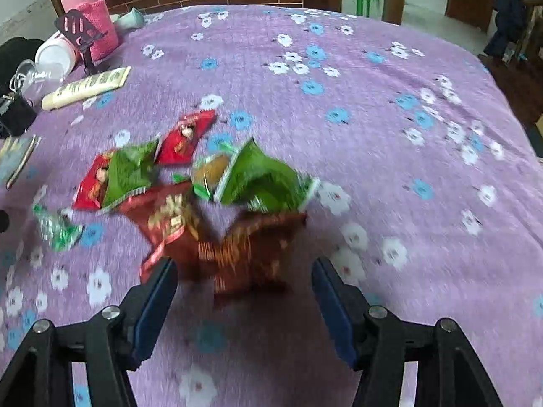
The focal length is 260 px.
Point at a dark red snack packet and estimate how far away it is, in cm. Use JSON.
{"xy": [178, 147], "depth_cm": 18.5}
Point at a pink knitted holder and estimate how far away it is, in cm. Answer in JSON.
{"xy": [96, 13], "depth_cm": 29.3}
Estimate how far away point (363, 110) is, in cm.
21.0
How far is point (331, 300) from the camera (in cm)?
8.4
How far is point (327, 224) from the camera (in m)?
0.16
